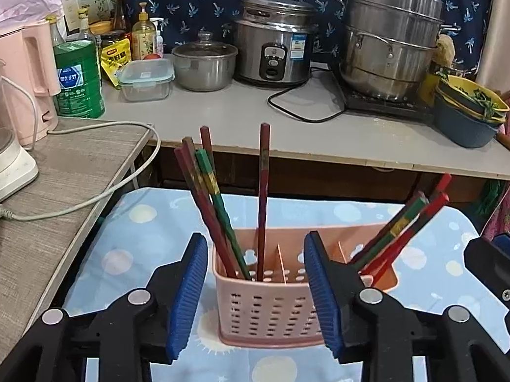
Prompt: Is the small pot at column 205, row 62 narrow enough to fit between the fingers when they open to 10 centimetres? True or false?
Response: false

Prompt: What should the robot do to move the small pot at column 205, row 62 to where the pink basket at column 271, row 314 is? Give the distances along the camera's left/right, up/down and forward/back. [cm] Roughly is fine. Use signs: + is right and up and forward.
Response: (+15, -41, -51)

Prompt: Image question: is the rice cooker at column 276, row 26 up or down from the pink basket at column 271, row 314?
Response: up

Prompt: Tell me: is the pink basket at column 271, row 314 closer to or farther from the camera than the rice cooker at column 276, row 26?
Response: closer

